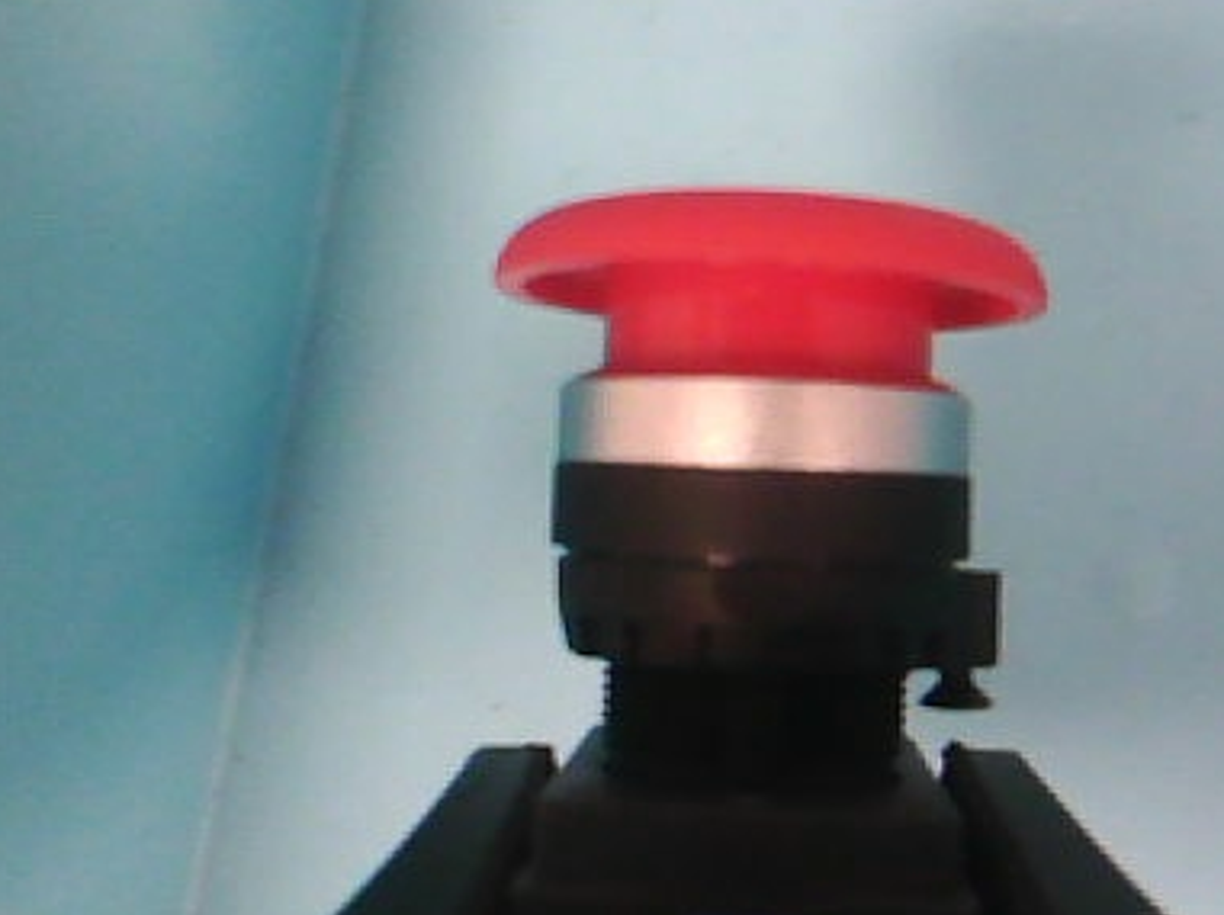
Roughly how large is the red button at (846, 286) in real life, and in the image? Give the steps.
Physical size ~ 4.1 cm
Edges: (499, 271), (1044, 296)
Size in the image = sqrt((1044 - 499)**2 + (296 - 271)**2) = 546 px
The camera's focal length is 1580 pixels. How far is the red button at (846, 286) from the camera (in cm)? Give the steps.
Depth = focal length * physical size / size in the image = 1580 * 4.1 / 546 = 11.9 cm
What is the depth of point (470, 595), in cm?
21.3
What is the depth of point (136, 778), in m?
0.191
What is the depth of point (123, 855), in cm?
19.0
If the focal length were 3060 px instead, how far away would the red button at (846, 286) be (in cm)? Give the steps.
Depth = focal length * physical size / size in the image = 3060 * 4.1 / 546 = 23.0 cm
